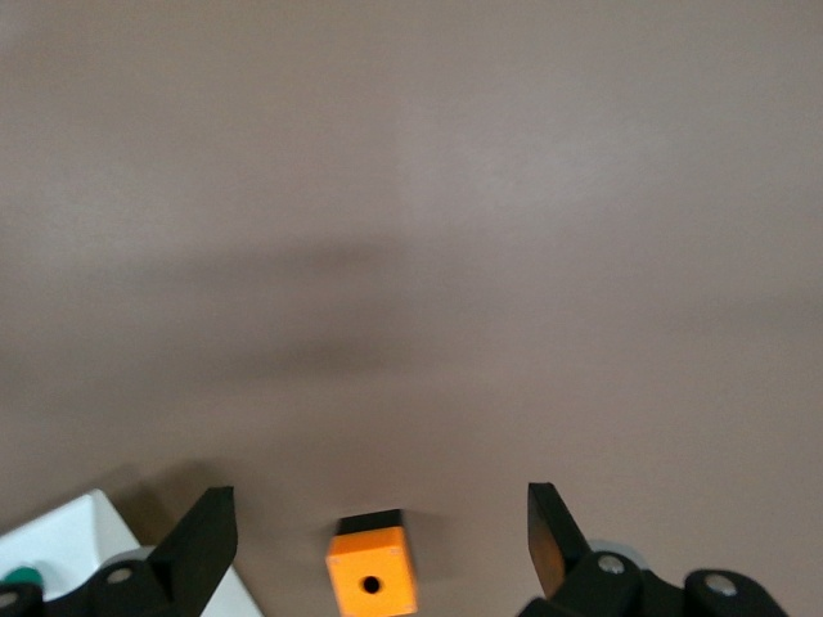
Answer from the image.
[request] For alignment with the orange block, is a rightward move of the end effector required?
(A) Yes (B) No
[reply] (B) No
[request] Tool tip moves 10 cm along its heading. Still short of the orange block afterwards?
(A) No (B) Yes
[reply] (B) Yes
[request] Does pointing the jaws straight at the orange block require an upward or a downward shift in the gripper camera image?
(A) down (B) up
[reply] (A) down
